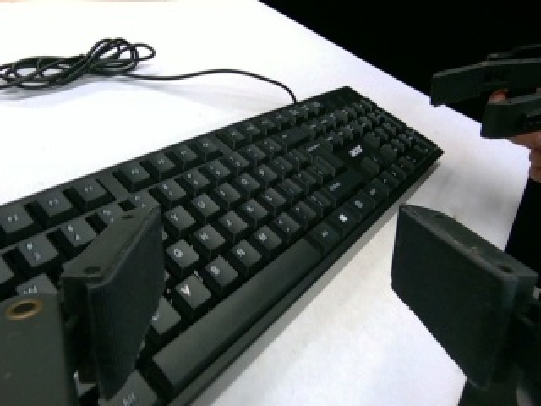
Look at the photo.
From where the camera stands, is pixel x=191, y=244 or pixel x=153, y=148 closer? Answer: pixel x=191, y=244
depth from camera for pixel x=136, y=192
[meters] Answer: 0.203
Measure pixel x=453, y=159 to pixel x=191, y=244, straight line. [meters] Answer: 0.333
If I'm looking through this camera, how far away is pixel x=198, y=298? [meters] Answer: 0.169
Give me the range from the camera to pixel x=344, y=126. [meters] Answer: 0.347
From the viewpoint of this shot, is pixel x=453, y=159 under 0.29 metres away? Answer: no
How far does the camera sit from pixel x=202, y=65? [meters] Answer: 0.382
